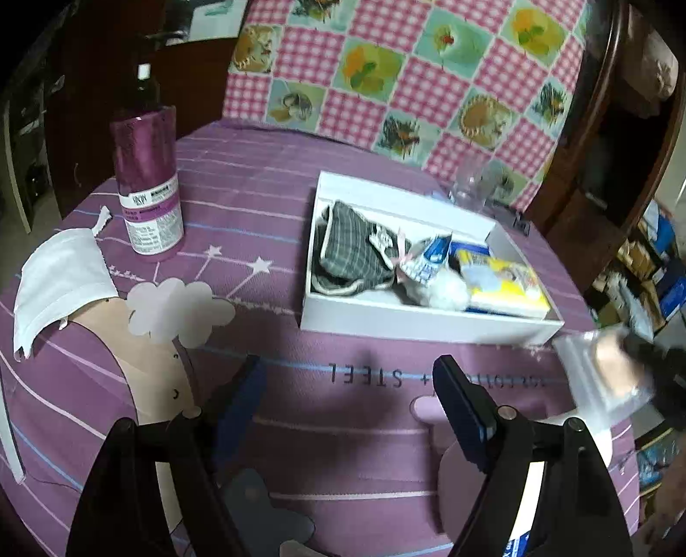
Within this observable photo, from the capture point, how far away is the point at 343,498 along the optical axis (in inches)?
4.37

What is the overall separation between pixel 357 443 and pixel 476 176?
0.44 metres

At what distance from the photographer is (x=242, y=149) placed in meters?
0.41

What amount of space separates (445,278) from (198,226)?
242 millimetres

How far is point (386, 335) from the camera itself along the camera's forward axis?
196 mm

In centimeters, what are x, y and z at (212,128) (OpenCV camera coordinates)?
(-29.4, -34.0, 47.9)

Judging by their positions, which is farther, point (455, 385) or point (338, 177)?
point (338, 177)

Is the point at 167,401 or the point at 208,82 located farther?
the point at 208,82

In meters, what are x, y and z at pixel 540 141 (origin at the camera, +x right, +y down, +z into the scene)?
(0.423, -0.301, 0.398)

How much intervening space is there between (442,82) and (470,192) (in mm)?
225

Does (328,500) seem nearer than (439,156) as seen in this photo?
Yes

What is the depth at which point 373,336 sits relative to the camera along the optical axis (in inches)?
7.75

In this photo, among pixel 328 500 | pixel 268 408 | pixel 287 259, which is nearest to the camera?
pixel 328 500

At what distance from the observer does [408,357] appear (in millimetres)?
192

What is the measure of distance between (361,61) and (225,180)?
342mm

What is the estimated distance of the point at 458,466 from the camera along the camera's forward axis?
111 millimetres

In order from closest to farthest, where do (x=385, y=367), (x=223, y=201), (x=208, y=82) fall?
(x=385, y=367) < (x=223, y=201) < (x=208, y=82)

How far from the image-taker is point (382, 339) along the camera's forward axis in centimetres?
19.9

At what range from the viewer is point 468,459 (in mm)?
66

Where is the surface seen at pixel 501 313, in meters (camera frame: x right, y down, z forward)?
(0.145, 0.031, 0.212)

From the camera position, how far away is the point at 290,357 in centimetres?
17.1

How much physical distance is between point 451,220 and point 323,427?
1.021 feet

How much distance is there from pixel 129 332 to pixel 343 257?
0.538 feet
